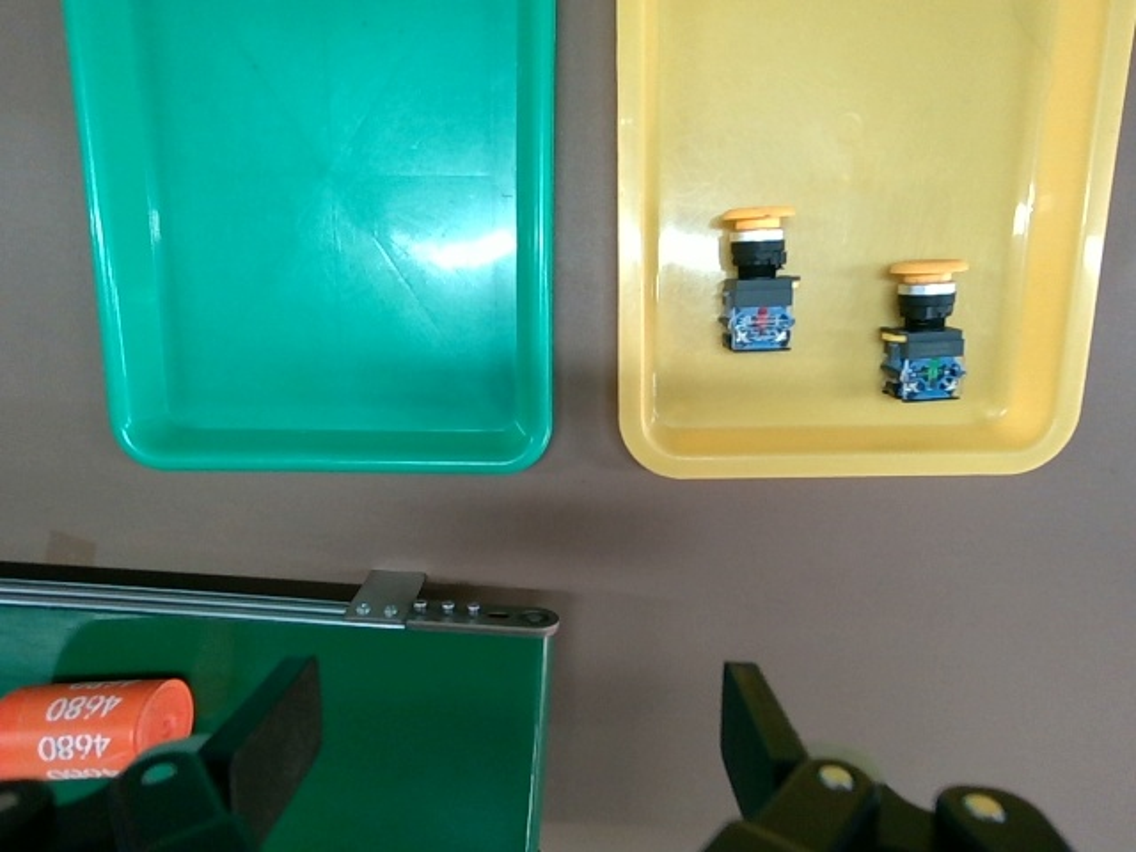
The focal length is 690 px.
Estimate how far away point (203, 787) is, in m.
0.10
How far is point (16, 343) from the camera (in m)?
0.40
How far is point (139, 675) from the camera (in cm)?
36.9
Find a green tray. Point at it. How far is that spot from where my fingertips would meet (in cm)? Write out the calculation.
Where the fingertips would meet: pixel (527, 679), depth ≈ 16.4 cm
Green tray: pixel (322, 173), depth ≈ 38.8 cm
Forward = object depth - fingertip depth = 38.8 - 16.4 = 22.4 cm
Right of the fingertips ≈ -13.1 cm
Down from the fingertips ≈ -20.5 cm
Straight-line distance = √(forward² + right² + down²) = √(22.4² + (-13.1)² + (-20.5)²) = 33.1 cm
